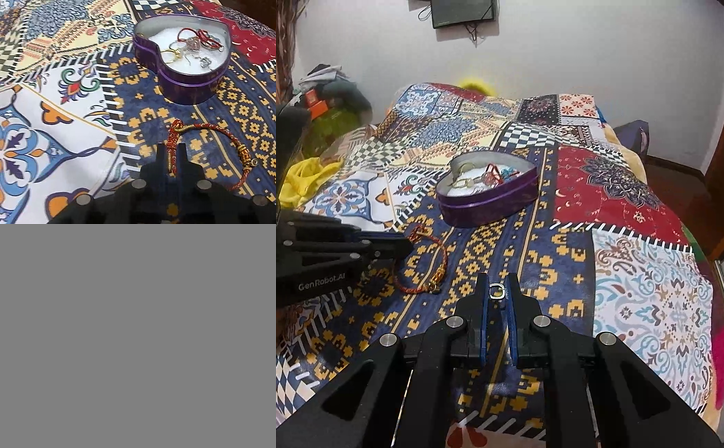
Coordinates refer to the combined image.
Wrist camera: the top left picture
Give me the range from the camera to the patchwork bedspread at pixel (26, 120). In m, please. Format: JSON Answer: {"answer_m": 0.136}
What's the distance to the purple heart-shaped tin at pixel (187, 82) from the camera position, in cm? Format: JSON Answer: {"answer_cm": 12.7}
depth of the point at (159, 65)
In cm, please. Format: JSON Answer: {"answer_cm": 13.9}
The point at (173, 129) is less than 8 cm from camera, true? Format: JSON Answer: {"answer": false}
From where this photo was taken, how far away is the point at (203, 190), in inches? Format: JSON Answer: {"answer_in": 2.8}
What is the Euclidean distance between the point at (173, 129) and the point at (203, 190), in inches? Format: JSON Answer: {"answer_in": 2.7}
